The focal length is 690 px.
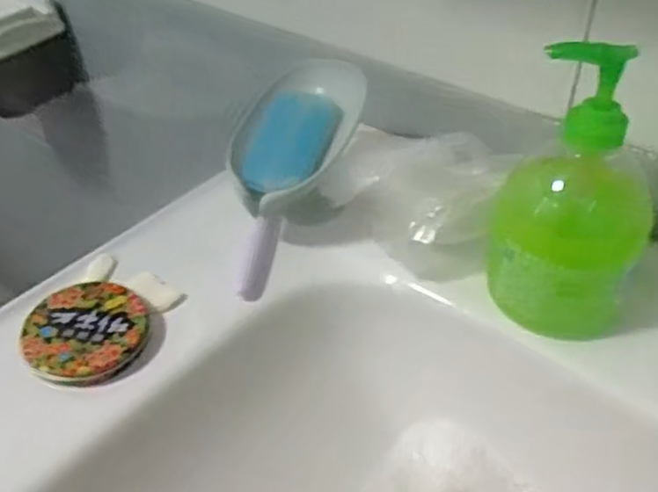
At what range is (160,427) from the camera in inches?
15.53

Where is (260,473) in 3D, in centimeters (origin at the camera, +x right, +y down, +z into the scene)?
(-4.3, 14.2, 43.0)

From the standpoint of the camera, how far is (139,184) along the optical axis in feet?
3.166

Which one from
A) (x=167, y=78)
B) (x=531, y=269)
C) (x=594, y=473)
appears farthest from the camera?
(x=167, y=78)

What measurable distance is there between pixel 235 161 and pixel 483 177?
0.548 ft

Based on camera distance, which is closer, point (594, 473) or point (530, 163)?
point (530, 163)

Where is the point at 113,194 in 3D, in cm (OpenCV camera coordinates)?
(-29.5, -7.1, 94.4)

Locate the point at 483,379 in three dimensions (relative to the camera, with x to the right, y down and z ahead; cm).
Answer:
(10.4, 9.0, 46.4)

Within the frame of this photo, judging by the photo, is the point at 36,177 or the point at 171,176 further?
the point at 36,177

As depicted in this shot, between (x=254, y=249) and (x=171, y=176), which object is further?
(x=171, y=176)

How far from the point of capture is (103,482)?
0.366 meters

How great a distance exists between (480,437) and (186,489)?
195mm

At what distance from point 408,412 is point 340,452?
0.174 feet

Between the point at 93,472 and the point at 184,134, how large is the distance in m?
0.738

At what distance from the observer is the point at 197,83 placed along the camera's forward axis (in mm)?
1028

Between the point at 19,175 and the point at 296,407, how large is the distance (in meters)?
1.451

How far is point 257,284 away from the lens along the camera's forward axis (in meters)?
0.452

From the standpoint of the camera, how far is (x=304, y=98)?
469 mm

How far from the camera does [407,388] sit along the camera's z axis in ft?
1.532

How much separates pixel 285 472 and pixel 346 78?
0.263 meters

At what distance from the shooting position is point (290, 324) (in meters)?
0.446

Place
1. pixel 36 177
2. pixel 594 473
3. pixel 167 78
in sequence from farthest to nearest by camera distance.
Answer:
pixel 36 177, pixel 167 78, pixel 594 473

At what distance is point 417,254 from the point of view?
448mm
